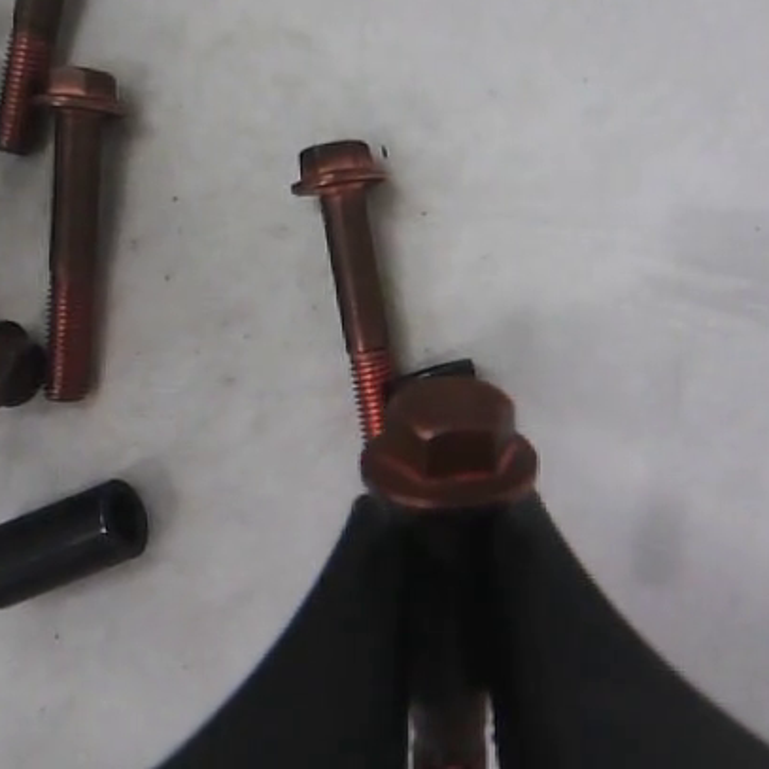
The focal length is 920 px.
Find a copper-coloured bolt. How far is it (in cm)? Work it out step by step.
Pixel: (82, 97)
Endpoints: (80, 68), (88, 393)
Size in pixels = sqrt((88 - 80)^2 + (393 - 68)^2) = 325 px
Real size: about 7.1 cm
Depth = focal length * real size / size in pixels = 920 * 7.1 / 325 = 20.1 cm
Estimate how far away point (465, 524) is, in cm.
9.5
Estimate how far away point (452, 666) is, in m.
0.100
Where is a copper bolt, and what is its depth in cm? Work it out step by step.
Pixel: (339, 172)
Endpoints: (328, 144), (392, 371)
Size in pixels = sqrt((392 - 328)^2 + (371 - 144)^2) = 236 px
Real size: about 5.0 cm
Depth = focal length * real size / size in pixels = 920 * 5.0 / 236 = 19.5 cm
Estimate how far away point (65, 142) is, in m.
0.199
